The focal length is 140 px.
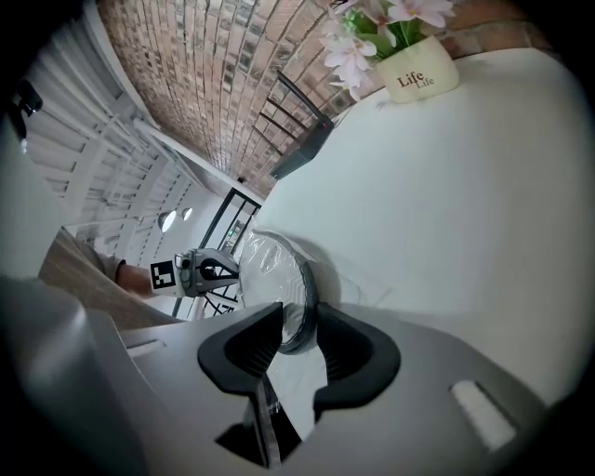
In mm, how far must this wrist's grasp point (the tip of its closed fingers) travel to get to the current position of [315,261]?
54

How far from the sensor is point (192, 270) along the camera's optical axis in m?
0.252

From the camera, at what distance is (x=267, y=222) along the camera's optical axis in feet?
1.221

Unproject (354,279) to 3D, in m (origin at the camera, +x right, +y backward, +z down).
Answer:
(0.046, -0.107, 0.040)

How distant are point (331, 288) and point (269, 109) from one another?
726 mm

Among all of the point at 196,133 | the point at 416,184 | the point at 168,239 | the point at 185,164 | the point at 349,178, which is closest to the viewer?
the point at 416,184

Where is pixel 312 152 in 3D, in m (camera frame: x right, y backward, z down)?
(0.037, -0.332, -0.200)

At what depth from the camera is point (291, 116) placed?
425 mm

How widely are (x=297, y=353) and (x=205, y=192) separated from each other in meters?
5.083

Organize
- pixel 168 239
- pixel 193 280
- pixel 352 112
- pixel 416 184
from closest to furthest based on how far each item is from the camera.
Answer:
pixel 416 184 < pixel 193 280 < pixel 352 112 < pixel 168 239

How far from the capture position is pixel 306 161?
13.72 inches

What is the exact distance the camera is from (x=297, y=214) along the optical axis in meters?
0.250

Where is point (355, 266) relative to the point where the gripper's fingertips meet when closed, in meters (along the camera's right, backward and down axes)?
(0.056, -0.006, -0.023)

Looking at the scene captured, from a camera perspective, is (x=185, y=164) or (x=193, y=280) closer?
(x=193, y=280)

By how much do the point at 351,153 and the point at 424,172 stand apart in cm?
13.6

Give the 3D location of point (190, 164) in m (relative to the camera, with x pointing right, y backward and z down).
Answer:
(-2.385, -2.485, -1.479)

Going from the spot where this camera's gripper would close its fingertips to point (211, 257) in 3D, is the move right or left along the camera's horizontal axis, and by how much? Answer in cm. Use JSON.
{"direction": "left", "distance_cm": 17.4}

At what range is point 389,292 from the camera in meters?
0.081

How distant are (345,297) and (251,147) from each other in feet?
3.535

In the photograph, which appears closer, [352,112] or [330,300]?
[330,300]

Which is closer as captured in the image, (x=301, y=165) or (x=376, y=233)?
(x=376, y=233)

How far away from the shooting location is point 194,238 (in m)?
3.862

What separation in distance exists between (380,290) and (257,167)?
4.324 ft

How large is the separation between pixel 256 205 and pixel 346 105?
1611mm

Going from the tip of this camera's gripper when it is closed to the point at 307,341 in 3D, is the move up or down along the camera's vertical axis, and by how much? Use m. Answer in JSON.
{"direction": "down", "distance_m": 0.049}

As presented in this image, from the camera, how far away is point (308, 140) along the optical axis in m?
0.324

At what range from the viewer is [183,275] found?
0.777ft
